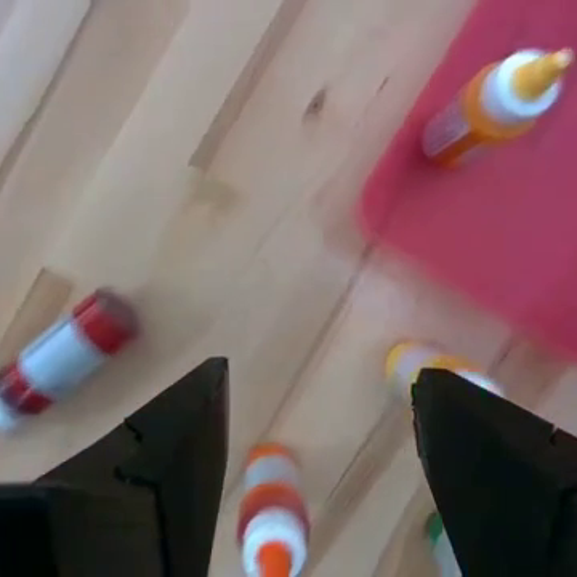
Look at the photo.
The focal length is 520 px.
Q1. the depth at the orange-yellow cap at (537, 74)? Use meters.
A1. approximately 0.205 meters

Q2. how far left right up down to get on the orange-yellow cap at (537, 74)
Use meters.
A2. right by 0.092 meters, up by 0.067 meters

